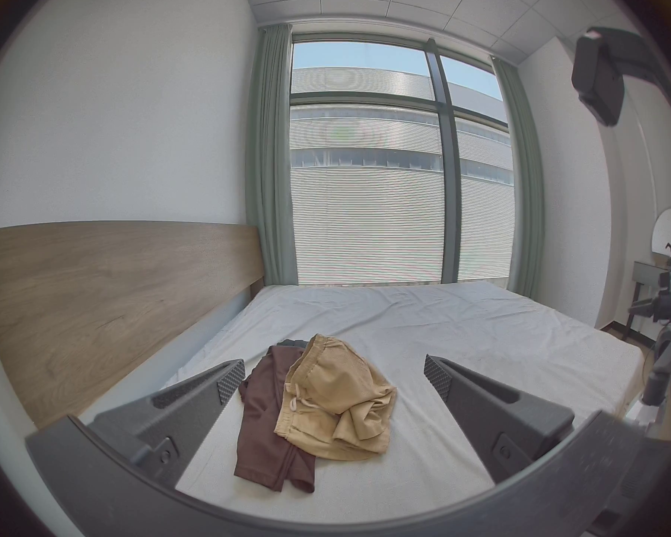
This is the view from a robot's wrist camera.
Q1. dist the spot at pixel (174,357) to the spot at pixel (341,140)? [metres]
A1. 1.796 metres.

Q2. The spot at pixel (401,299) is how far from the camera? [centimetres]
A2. 120.1 centimetres.

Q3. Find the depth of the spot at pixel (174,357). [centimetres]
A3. 50.7 centimetres.

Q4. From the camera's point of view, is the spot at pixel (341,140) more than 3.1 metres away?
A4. No.

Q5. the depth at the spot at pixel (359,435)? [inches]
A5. 12.4 inches.

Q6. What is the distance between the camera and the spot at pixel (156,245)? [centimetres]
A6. 46.9 centimetres.

